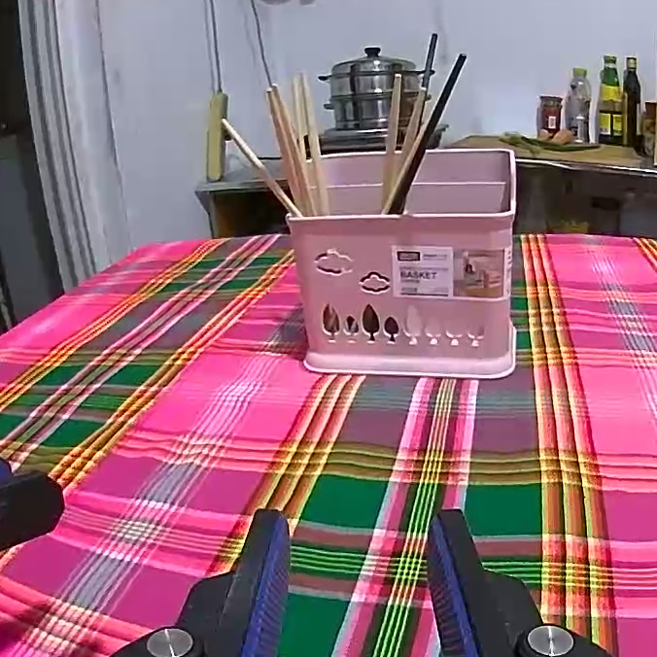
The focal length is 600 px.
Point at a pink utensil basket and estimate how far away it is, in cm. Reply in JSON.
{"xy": [403, 294], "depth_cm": 38.2}
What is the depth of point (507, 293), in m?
0.370
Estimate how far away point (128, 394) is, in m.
0.409
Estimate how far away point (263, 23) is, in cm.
161.5
